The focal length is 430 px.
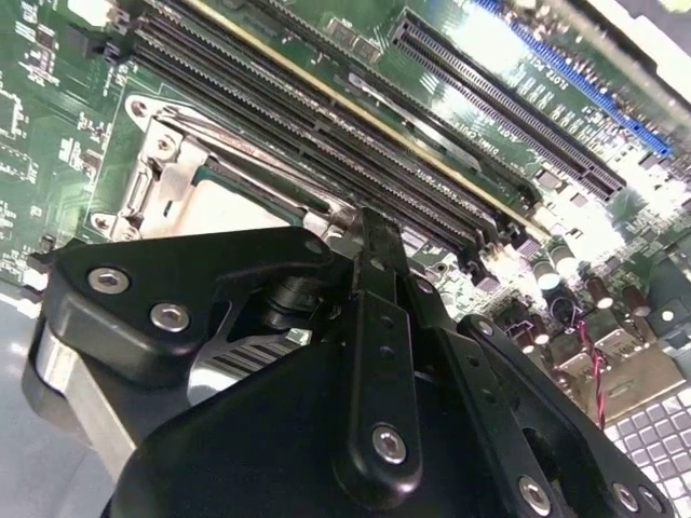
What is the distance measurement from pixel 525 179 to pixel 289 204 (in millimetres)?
85

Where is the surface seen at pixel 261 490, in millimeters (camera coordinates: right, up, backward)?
(-11, -31, -56)

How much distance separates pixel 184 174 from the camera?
153 mm

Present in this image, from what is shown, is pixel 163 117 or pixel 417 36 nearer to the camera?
pixel 417 36

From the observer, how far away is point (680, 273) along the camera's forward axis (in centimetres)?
16.1

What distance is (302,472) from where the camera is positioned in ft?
0.198

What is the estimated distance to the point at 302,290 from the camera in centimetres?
10.9

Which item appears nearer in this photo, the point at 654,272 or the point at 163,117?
the point at 163,117

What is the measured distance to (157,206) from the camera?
6.37 inches

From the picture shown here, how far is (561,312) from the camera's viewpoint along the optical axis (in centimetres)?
17.2

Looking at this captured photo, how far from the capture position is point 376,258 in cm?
12.5

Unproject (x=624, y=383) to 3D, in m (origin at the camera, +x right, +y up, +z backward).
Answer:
(0.116, -0.052, -0.174)

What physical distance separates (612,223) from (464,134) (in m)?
0.069

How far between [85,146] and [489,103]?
0.466 ft

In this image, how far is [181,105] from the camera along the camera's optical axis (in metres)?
0.144

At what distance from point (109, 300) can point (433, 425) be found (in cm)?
6.1

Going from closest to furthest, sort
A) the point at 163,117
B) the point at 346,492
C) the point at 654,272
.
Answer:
the point at 346,492
the point at 163,117
the point at 654,272

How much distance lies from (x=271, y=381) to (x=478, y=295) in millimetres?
133

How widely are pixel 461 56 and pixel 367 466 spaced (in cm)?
11.1

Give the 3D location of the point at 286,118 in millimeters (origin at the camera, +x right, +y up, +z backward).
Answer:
(-19, 46, -142)

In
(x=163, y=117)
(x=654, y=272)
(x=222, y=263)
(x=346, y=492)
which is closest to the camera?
(x=346, y=492)

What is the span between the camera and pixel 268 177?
155mm

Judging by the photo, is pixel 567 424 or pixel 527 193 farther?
pixel 527 193
